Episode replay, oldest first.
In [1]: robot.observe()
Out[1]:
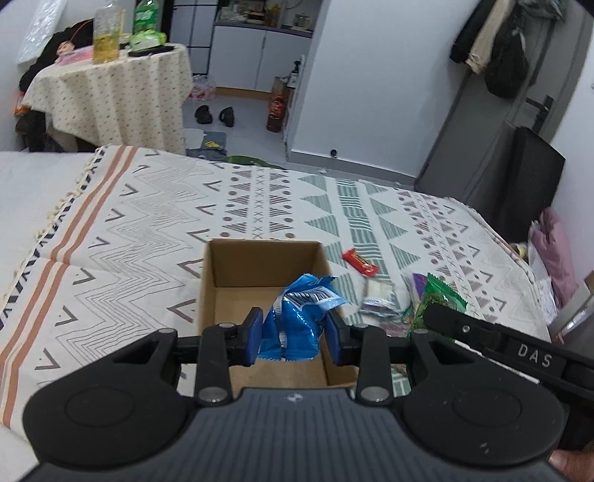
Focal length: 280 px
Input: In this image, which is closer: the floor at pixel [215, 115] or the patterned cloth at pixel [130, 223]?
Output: The patterned cloth.
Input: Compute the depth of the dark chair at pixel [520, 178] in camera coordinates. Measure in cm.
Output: 64.5 centimeters.
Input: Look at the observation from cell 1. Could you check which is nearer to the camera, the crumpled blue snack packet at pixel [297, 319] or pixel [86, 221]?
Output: The crumpled blue snack packet at pixel [297, 319].
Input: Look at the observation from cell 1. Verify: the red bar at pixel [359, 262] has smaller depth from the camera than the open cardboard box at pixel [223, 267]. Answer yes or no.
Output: No.
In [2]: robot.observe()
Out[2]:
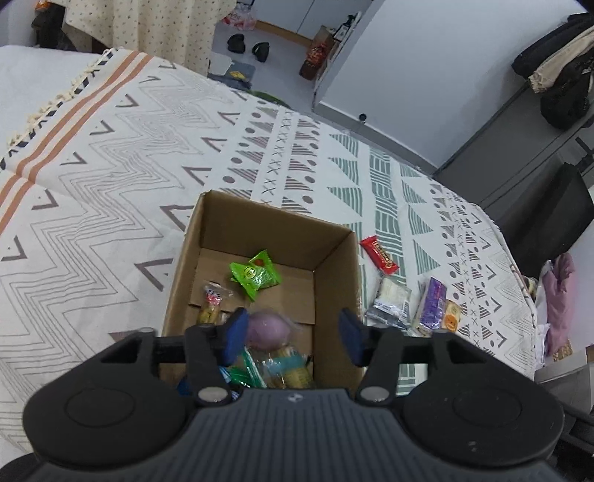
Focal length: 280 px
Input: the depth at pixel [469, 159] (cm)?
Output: 138.1 centimeters.
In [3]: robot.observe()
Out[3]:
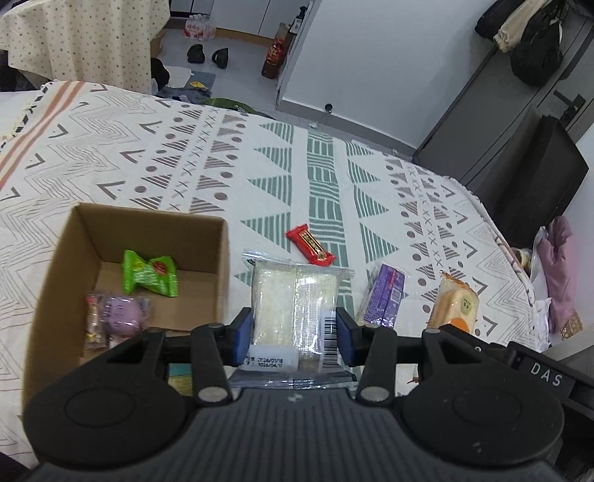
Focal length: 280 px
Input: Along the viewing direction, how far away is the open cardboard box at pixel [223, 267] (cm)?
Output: 20.5 centimeters.
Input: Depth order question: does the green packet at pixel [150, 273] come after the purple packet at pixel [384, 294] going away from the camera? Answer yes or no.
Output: No.
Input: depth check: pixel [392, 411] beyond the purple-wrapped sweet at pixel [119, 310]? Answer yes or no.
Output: No.
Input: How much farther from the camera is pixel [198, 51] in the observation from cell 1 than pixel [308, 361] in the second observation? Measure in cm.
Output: 206.9 centimeters.
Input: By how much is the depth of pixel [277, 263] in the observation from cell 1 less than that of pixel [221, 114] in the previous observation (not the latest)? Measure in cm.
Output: 7.2 centimeters.
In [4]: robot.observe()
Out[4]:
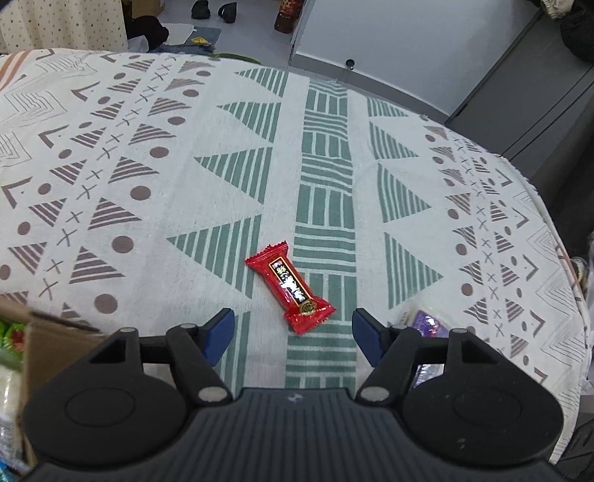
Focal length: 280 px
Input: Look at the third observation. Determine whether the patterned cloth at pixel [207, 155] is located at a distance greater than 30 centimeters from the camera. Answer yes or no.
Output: Yes.
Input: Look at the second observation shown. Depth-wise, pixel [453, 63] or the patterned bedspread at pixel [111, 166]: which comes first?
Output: The patterned bedspread at pixel [111, 166].
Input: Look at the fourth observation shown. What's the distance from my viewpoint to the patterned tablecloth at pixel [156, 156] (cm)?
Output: 22.1 centimeters.
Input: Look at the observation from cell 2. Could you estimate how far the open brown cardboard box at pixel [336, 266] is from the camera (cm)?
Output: 28.8 centimeters.
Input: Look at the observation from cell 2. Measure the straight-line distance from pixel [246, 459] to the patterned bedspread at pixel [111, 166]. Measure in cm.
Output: 40.0 centimeters.
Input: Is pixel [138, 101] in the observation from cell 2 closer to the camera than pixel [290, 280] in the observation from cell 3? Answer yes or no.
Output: No.
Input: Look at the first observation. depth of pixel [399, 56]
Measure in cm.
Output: 117.9 centimeters.
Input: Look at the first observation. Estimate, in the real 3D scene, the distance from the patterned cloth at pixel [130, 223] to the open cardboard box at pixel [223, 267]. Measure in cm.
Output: 25.0 centimeters.
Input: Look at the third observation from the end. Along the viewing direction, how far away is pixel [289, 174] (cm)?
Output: 43.6 centimeters.
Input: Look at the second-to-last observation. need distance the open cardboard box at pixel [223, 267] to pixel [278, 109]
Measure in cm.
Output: 144.2 centimeters.
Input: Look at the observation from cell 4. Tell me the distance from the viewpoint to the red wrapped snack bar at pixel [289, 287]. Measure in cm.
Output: 19.9 centimeters.
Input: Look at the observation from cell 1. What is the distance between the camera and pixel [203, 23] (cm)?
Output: 211.2 centimeters.
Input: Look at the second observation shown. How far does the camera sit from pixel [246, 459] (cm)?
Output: 4.0 centimeters.
